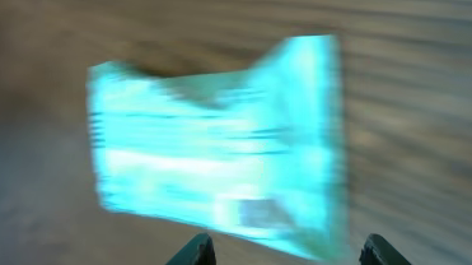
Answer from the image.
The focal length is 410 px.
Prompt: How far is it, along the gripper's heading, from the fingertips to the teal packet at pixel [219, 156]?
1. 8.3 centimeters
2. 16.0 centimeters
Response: 1

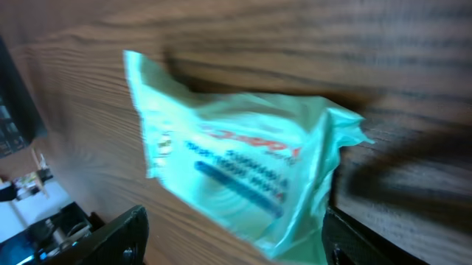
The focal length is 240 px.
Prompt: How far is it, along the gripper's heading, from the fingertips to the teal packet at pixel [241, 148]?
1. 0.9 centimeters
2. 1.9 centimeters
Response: 2

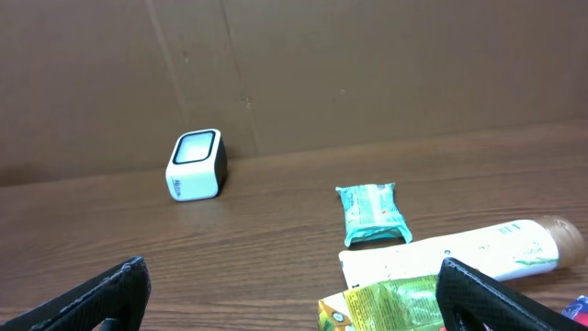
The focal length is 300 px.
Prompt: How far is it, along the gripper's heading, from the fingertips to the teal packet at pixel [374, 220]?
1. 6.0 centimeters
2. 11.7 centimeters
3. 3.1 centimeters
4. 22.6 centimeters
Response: 4

